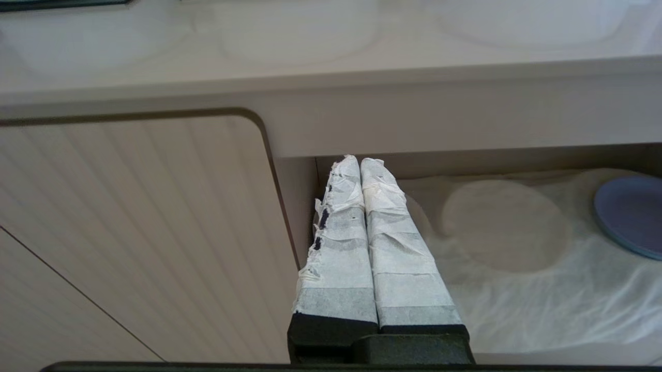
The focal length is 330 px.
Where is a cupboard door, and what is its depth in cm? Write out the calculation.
Pixel: (130, 233)
Endpoints: (18, 239), (288, 239)
Apparent size = 288 − 18 = 270 px
Actual size ≈ 37.8 cm
Depth = focal length × actual size ÷ apparent size = 330 × 37.8 ÷ 270 = 46.2 cm
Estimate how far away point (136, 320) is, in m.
0.625
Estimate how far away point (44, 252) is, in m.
0.480
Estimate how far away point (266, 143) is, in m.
0.346
